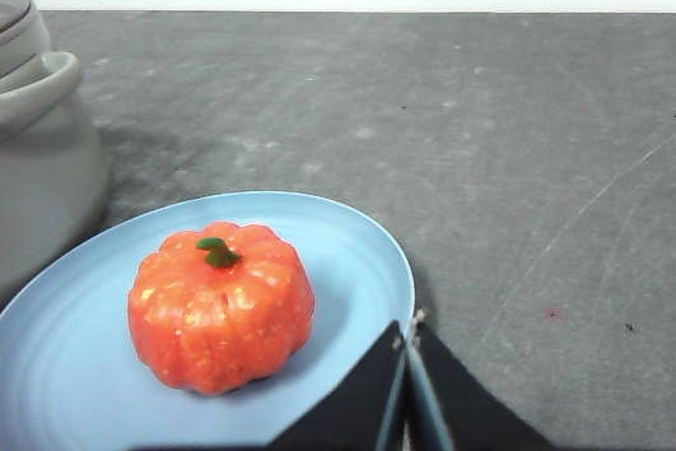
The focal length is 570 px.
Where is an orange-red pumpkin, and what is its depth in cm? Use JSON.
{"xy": [222, 305], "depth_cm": 23.5}
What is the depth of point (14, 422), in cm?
24.7
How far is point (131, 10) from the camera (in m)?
0.819
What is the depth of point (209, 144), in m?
0.471
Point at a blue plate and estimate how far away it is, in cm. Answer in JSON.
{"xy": [66, 354], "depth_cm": 28.5}
